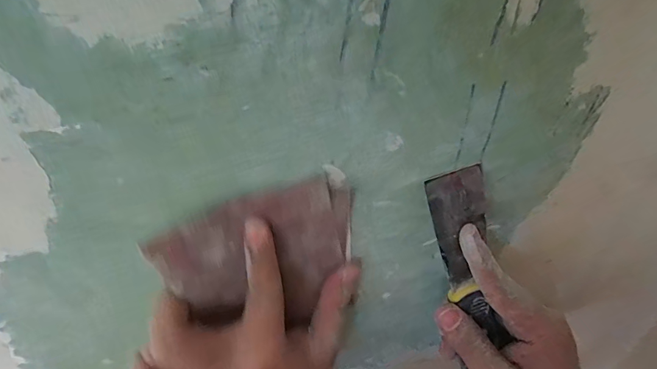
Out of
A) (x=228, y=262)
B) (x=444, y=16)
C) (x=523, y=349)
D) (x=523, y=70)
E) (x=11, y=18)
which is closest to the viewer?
(x=11, y=18)

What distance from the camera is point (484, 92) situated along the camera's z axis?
19.7cm

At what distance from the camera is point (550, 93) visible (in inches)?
8.12

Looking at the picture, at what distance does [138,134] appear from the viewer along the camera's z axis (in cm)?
16.8

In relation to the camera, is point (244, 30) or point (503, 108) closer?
point (244, 30)

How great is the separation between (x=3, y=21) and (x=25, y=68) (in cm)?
1.7

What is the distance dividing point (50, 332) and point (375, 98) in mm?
243

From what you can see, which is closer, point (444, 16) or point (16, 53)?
point (16, 53)

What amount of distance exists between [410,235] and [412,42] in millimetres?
133

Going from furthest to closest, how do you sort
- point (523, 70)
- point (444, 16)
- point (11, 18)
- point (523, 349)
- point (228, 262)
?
point (523, 349) > point (228, 262) > point (523, 70) > point (444, 16) > point (11, 18)

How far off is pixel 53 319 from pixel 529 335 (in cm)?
29.4

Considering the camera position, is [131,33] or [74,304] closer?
[131,33]

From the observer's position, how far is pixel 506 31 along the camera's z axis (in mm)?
176

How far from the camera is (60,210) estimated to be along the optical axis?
0.18m

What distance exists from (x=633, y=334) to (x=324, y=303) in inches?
21.33

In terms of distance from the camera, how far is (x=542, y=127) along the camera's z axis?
0.729 ft

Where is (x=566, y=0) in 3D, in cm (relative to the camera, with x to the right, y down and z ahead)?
(11.2, -8.6, 17.4)

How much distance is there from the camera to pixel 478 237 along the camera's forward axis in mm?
232

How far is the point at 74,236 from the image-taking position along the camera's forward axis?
0.19m

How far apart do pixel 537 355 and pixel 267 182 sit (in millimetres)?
198

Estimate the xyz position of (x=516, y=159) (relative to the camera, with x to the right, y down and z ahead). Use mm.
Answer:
(119, -16, 235)

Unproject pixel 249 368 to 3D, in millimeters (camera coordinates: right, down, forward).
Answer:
(-47, 110, 221)

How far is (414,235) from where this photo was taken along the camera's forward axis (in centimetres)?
25.7
